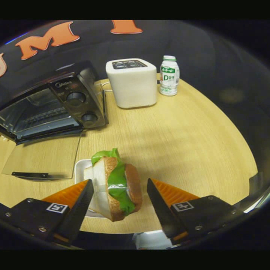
less depth (the white toaster near (x=132, y=82) vs the surface at (x=144, y=170)): the surface at (x=144, y=170)
less depth (the wooden table near (x=176, y=150) vs the surface at (x=159, y=120)): the wooden table near (x=176, y=150)
less depth (the surface at (x=49, y=205) vs the surface at (x=181, y=155)): the surface at (x=49, y=205)
range to the surface at (x=119, y=145): 28.6 cm
depth to the surface at (x=120, y=89): 30.4 cm
spatial distance the wooden table near (x=176, y=150) to the white toaster near (x=132, y=82): 22.1 cm
measured depth of the surface at (x=176, y=157): 26.8 cm
